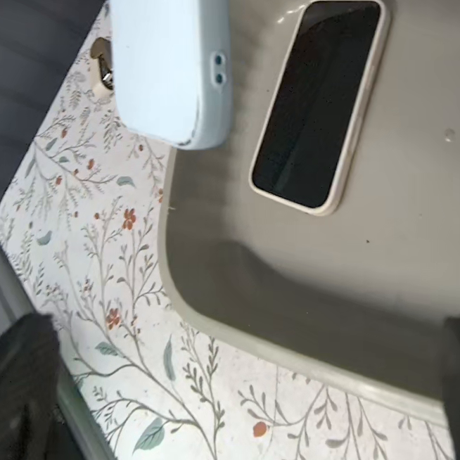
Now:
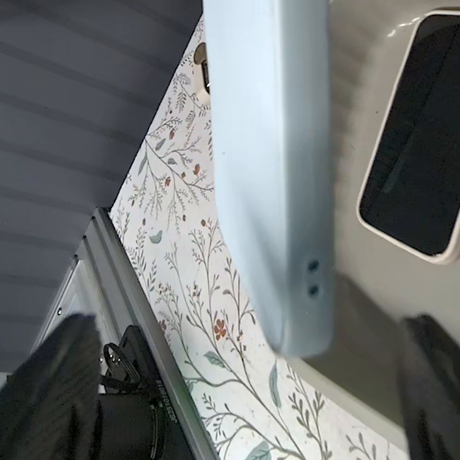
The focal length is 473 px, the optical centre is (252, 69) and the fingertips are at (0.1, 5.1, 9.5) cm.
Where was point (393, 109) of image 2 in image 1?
[282, 88]
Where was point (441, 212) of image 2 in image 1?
[322, 171]
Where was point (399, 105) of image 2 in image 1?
[287, 82]
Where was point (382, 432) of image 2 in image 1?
[277, 363]
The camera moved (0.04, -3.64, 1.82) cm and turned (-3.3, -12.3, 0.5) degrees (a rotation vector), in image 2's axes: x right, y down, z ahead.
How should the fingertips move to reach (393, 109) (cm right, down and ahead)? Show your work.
Same point in image 1: (282, 88)
Lens distortion: small
Without the rotation = (282, 88) rotated by (3.3, 12.3, -0.5) degrees = (387, 60)
Disparity in y = 60 - 109 = -49 px
Pixels from centre = 60 - 69 = -9 px
Depth = (focal length × move down - pixels from centre × move ahead) / disparity = (473 × (-3.64) - (-9) × 1.82) / (-49) = (-1721.72 - (-16.38)) / (-49) = -1705.34 / (-49) = 34.8 cm
Right of the camera ≈ 10.4 cm
Down from the camera ≈ 2.7 cm
Offset = (right, down, depth) - fingertips = (10.4, 2.7, 34.8) - (0.1, 5.1, 9.5) = (10.3, -2.4, 25.3) cm
Is that point where the fingertips would close? no
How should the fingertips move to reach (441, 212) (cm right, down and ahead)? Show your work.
Same point in image 1: (322, 171)
Lens distortion: small
Without the rotation = (322, 171) rotated by (3.3, 12.3, -0.5) degrees = (430, 147)
Disparity in y = 147 - 212 = -65 px
Pixels from centre = 147 - 69 = 78 px
Depth = (focal length × move down - pixels from centre × move ahead) / disparity = (473 × (-3.64) - 78 × 1.82) / (-65) = (-1721.72 - 141.96) / (-65) = -1863.68 / (-65) = 28.7 cm
Right of the camera ≈ 11.5 cm
Down from the camera ≈ 8.1 cm
Offset = (right, down, depth) - fingertips = (11.5, 8.1, 28.7) - (0.1, 5.1, 9.5) = (11.4, 3.0, 19.2) cm
Is that point where the fingertips would close? no
